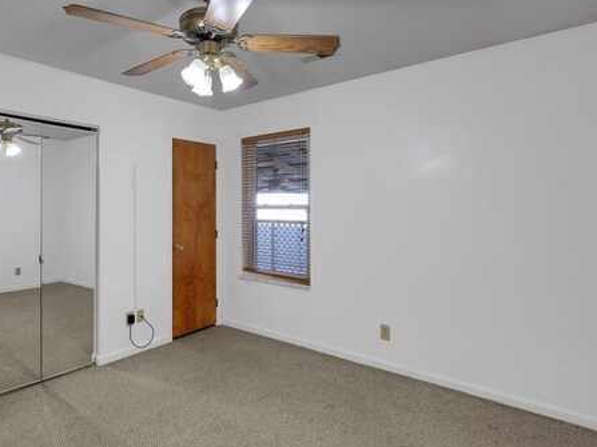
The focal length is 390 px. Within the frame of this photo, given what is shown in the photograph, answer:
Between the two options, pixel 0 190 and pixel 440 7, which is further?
pixel 0 190

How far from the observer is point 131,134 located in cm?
342

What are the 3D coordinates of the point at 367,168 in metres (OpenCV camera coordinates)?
(0.57, -0.47, 3.38)

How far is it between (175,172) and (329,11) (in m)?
2.27

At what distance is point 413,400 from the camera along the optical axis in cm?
285

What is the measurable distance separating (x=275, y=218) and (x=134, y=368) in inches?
73.8

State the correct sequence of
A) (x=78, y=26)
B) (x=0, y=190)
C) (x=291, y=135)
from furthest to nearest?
(x=291, y=135) > (x=0, y=190) > (x=78, y=26)

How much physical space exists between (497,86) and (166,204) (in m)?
2.92

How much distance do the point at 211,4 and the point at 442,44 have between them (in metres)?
1.84

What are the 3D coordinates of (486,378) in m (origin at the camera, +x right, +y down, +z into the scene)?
(1.28, 1.07, 2.92)

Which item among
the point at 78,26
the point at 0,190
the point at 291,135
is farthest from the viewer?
the point at 291,135

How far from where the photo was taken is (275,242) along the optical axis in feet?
13.2

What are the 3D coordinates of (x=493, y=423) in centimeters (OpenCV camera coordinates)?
(117, 122, 260)

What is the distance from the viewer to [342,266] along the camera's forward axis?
3.55m

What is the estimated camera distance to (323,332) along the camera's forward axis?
145 inches

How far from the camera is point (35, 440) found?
2134 millimetres

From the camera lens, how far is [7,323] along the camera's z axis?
276 centimetres

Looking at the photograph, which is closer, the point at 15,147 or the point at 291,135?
the point at 15,147

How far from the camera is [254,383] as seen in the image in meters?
2.99

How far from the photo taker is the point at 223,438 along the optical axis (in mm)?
2279

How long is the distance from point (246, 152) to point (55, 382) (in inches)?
105

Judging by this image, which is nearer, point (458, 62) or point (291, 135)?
point (458, 62)

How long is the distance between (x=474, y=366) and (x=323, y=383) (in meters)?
1.07
